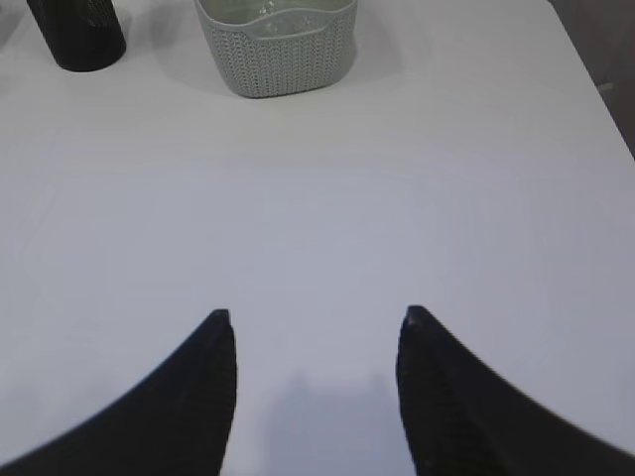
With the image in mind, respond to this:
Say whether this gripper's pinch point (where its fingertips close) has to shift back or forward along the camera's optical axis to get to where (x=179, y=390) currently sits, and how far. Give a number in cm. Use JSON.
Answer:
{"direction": "back", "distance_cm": 4.0}

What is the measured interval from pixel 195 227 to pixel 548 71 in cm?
40.7

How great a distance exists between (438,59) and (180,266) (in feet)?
1.186

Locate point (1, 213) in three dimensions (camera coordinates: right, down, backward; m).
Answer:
(-0.269, -0.005, -0.415)

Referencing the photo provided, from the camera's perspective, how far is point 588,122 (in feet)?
1.582

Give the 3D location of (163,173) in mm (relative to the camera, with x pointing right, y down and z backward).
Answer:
(-142, -42, -444)

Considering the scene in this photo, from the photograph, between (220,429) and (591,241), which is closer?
(220,429)

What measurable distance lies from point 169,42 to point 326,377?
1.416 ft

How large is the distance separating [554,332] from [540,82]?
0.289m

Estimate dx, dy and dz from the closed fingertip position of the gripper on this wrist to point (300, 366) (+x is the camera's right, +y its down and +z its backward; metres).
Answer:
(-0.012, 0.076, -0.214)

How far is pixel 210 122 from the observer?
0.485m

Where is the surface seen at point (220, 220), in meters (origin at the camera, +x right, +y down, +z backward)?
(-0.083, 0.001, -0.411)

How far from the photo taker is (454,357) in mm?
92

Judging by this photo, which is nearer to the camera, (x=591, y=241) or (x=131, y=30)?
(x=591, y=241)

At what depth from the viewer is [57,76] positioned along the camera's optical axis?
0.529m

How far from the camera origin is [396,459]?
301 millimetres

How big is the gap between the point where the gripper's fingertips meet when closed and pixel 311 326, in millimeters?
238

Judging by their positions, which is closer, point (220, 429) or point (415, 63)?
point (220, 429)

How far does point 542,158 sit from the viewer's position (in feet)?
1.489

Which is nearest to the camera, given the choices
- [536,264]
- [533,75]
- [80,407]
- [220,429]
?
[220,429]

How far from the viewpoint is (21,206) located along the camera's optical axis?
0.420 m

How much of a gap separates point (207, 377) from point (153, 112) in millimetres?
449

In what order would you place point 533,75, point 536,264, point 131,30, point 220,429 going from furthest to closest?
point 131,30
point 533,75
point 536,264
point 220,429

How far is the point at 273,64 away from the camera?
0.464 m

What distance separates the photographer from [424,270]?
382 millimetres

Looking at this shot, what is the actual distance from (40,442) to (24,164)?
25.8cm

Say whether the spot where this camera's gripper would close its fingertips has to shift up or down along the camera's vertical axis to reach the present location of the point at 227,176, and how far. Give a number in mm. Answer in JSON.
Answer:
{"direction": "up", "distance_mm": 65}
